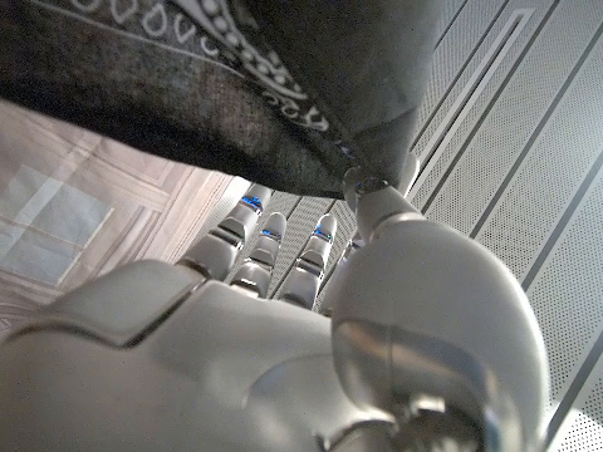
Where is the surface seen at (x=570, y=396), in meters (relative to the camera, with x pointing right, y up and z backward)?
(0.714, -0.416, -0.673)

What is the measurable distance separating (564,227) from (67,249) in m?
1.232

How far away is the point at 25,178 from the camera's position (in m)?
0.407

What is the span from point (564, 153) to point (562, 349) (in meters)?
0.586

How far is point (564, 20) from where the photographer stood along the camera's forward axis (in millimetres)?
1050

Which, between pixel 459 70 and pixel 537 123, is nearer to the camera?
pixel 537 123

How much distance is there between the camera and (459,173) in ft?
3.448

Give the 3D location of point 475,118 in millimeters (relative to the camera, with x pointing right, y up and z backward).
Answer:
(709, 402, -1097)

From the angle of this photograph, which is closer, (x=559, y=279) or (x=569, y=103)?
(x=559, y=279)

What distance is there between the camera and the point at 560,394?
2.246ft

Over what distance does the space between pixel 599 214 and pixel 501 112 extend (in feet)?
1.574

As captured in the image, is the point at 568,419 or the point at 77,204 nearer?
the point at 77,204

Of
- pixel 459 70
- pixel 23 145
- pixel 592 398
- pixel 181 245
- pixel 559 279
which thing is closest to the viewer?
pixel 23 145

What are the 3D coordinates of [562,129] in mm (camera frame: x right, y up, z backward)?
(900, 306, -908)

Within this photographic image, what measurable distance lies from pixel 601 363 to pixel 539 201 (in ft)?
1.498

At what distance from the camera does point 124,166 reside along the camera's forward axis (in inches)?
17.37

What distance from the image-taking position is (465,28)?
1.306 m

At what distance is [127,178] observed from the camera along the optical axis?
0.450m

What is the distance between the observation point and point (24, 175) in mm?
404

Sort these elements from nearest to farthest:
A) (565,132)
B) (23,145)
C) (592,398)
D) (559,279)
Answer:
(23,145) → (592,398) → (559,279) → (565,132)

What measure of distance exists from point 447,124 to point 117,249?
122.3 cm

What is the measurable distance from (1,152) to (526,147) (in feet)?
4.344

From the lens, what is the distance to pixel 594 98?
88.8 centimetres
